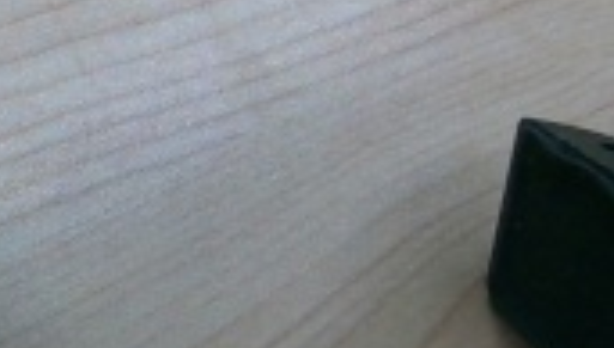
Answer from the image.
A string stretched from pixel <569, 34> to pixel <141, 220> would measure 3 inches.
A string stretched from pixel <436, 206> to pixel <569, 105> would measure 1 inch.
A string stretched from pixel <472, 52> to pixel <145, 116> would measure 2 inches.
